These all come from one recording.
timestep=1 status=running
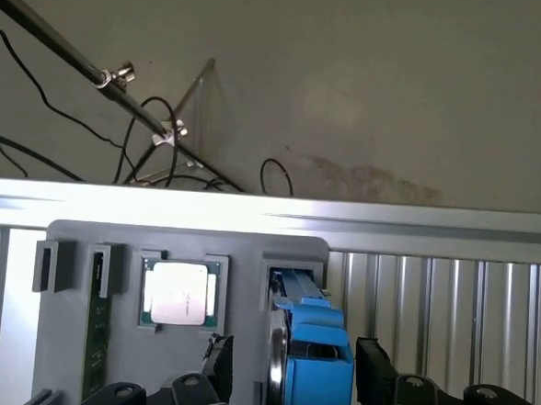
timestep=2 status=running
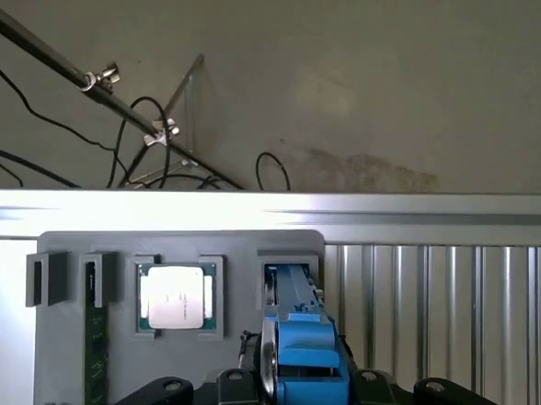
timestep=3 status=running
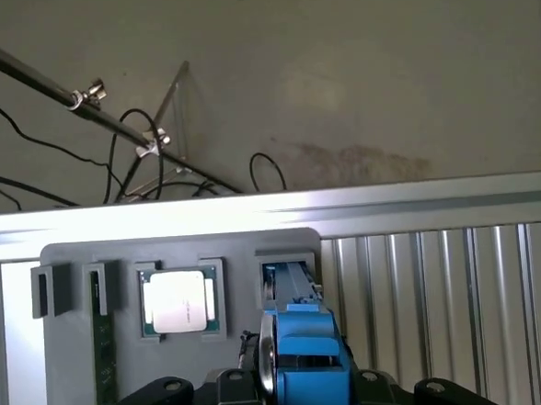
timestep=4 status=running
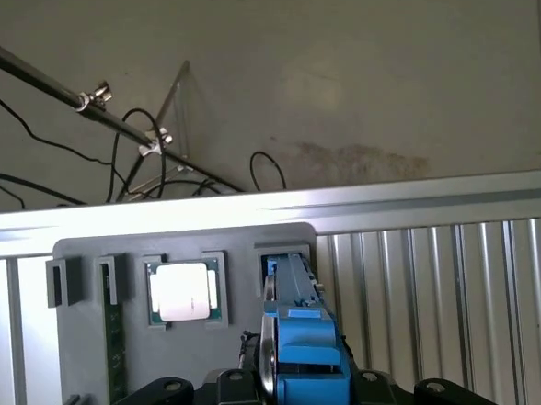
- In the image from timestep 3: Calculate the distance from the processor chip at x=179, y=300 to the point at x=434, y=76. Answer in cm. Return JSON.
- {"estimate_cm": 117.0}
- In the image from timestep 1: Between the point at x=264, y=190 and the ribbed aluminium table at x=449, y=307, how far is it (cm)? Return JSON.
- {"estimate_cm": 86.4}
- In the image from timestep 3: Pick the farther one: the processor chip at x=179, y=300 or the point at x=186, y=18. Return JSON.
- {"estimate": "point at x=186, y=18"}
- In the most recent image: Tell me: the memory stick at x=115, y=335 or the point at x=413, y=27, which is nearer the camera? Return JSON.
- {"estimate": "memory stick at x=115, y=335"}
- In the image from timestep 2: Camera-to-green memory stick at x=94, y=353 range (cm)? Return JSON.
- {"estimate_cm": 23.9}
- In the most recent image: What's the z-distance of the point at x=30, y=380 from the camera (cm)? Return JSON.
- {"estimate_cm": 28.1}
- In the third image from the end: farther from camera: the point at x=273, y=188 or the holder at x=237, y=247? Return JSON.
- {"estimate": "point at x=273, y=188"}
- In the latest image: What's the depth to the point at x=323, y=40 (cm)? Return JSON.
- {"estimate_cm": 117.3}
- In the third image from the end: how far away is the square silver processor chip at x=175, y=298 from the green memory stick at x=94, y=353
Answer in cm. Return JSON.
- {"estimate_cm": 6.7}
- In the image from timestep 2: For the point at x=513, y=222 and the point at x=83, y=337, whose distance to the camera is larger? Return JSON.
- {"estimate": "point at x=513, y=222"}
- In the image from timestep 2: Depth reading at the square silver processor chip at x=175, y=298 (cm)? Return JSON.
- {"estimate_cm": 24.2}
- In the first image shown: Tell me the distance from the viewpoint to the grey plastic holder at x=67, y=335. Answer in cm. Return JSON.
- {"estimate_cm": 25.2}
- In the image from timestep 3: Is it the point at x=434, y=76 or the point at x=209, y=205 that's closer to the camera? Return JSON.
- {"estimate": "point at x=209, y=205"}
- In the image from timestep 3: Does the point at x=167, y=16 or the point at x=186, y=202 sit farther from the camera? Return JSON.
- {"estimate": "point at x=167, y=16"}
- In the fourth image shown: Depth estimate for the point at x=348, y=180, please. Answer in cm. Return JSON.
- {"estimate_cm": 113.8}
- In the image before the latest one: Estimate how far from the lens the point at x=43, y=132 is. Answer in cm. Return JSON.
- {"estimate_cm": 113.4}
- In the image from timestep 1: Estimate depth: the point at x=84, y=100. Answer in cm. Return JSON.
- {"estimate_cm": 114.1}
